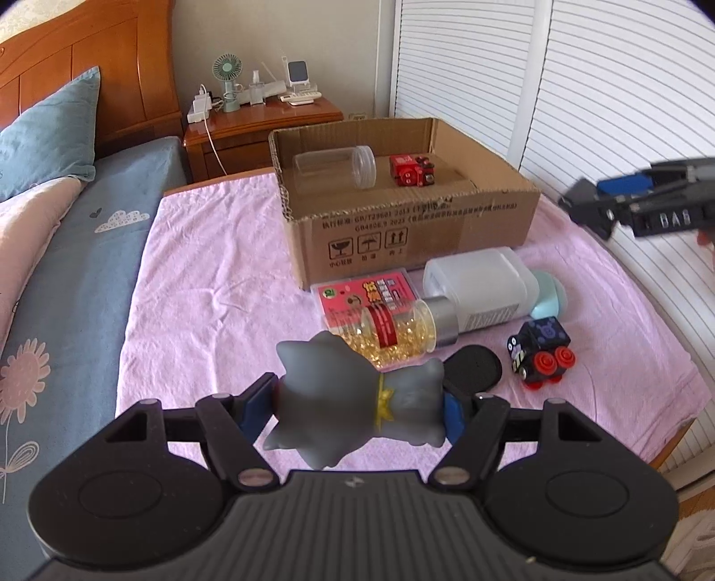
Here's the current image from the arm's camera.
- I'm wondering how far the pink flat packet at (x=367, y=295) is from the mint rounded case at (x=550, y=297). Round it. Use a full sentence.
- The pink flat packet at (x=367, y=295) lies at a distance from the mint rounded case at (x=550, y=297) of about 16 cm.
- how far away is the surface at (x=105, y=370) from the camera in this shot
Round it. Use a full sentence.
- The z-distance from the camera to the surface at (x=105, y=370) is 32 cm.
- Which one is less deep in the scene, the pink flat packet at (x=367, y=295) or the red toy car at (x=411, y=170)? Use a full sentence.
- In the depth comparison of the pink flat packet at (x=367, y=295) and the red toy car at (x=411, y=170), the closer one is the pink flat packet.
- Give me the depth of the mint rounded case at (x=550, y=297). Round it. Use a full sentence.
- The estimated depth of the mint rounded case at (x=550, y=297) from the camera is 26 cm.
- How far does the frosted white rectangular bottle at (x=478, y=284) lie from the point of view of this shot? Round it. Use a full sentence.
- The z-distance from the camera to the frosted white rectangular bottle at (x=478, y=284) is 24 cm.
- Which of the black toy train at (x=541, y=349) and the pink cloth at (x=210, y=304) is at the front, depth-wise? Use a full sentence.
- Between the pink cloth at (x=210, y=304) and the black toy train at (x=541, y=349), the nearer to the camera turns out to be the black toy train.
